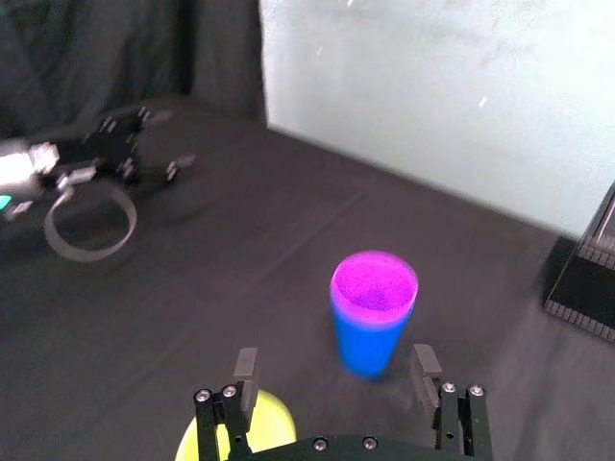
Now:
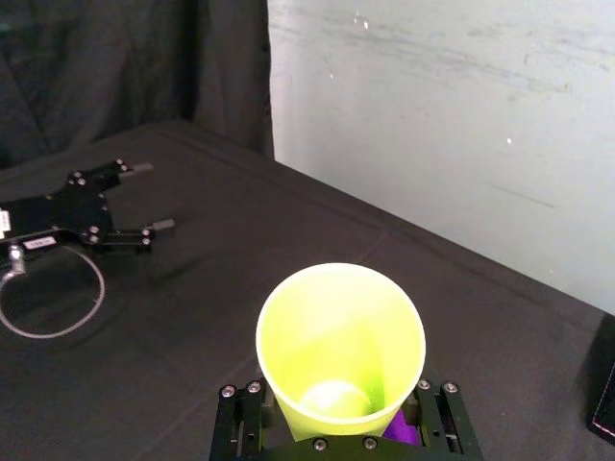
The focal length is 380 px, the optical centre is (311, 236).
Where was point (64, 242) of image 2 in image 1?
[102, 174]
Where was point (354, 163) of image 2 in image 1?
[343, 133]
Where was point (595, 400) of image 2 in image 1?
[548, 292]
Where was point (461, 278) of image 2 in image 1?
[440, 211]
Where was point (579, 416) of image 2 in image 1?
[535, 304]
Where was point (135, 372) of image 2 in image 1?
[165, 288]
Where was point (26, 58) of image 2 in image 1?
[37, 33]
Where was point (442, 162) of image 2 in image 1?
[424, 126]
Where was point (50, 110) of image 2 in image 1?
[59, 84]
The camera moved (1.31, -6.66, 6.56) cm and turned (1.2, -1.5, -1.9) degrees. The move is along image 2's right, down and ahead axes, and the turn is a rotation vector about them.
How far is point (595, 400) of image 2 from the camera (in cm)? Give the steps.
Same point in image 1: (548, 292)
Lens distortion: small
Corrected for the turn = (548, 292) rotated by (-1.2, 1.5, 1.9) degrees = (561, 309)
Disparity in y = 309 - 400 = -91 px
Pixels from centre = 309 - 236 = 73 px
Depth = (focal length * move down - pixels from centre * move ahead) / disparity = (380 * (-6.66) - 73 * 6.56) / (-91) = (-2530.8 - 478.88) / (-91) = -3009.68 / (-91) = 33.1 cm
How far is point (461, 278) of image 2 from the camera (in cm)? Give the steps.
Same point in image 1: (440, 211)
Lens distortion: small
Corrected for the turn = (440, 211) rotated by (-1.2, 1.5, 1.9) degrees = (452, 223)
Disparity in y = 223 - 278 = -55 px
Pixels from centre = 223 - 236 = -13 px
Depth = (focal length * move down - pixels from centre * move ahead) / disparity = (380 * (-6.66) - (-13) * 6.56) / (-55) = (-2530.8 - (-85.28)) / (-55) = -2445.52 / (-55) = 44.5 cm
